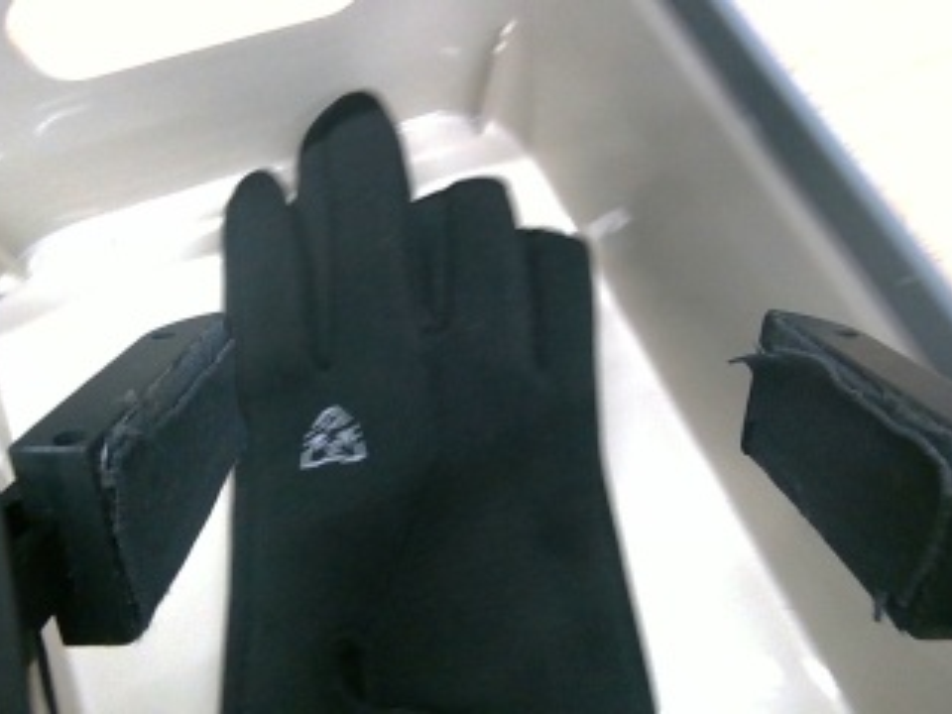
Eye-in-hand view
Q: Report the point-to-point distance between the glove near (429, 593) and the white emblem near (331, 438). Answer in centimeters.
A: 4.8 cm.
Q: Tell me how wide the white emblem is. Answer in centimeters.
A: 1.6 cm.
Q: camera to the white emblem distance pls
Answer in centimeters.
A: 17.5 cm.
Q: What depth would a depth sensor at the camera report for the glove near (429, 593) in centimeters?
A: 16.4 cm.
